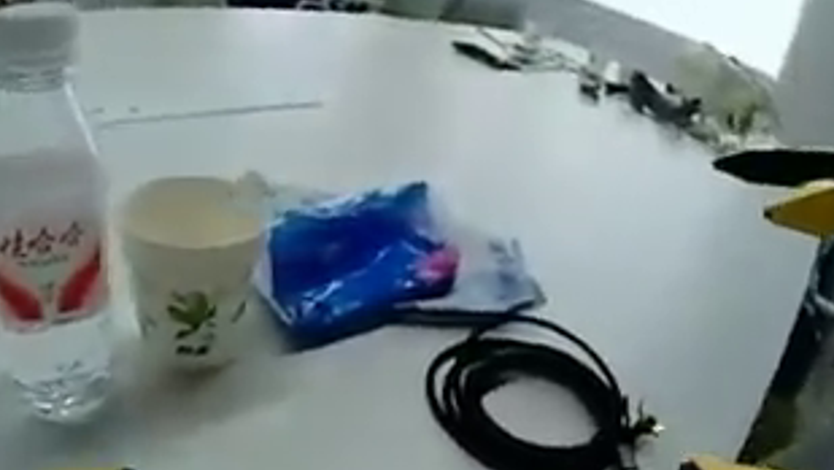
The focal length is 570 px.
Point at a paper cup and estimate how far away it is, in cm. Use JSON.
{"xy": [187, 268], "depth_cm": 23.6}
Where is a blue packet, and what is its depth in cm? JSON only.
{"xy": [363, 257], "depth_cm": 36.1}
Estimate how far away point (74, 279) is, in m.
0.193
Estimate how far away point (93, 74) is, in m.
0.629
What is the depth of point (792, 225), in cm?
22.8
